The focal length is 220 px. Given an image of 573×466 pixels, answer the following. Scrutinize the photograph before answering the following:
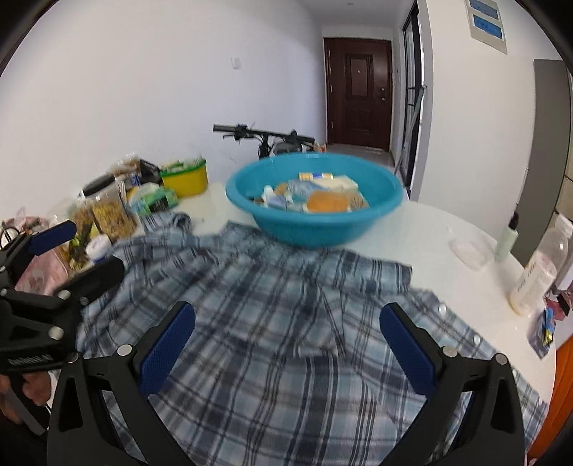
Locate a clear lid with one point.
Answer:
(469, 251)

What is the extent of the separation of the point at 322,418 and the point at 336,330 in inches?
4.46

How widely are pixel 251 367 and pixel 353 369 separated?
0.373 ft

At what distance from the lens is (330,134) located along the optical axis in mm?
3824

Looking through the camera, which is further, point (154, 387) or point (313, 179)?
point (313, 179)

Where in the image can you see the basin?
(316, 226)

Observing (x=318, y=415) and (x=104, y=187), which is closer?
(x=318, y=415)

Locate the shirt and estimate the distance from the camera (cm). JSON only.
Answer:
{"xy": [287, 322], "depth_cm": 27.1}

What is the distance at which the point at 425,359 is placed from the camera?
2.34 inches

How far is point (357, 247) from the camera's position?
381mm

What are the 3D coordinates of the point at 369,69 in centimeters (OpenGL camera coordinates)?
(147.3, 299.5, -279.4)

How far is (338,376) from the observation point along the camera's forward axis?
0.191 metres

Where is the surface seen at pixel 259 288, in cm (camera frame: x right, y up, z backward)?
(-3.9, -7.2, -32.2)

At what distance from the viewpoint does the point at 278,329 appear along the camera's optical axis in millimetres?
264

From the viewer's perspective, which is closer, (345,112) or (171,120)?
(171,120)

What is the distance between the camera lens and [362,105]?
10.756ft

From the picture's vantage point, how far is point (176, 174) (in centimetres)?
55.9

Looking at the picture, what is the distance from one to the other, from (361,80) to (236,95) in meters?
3.082

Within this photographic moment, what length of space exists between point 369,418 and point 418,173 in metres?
1.736

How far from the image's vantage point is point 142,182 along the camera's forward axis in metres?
0.628
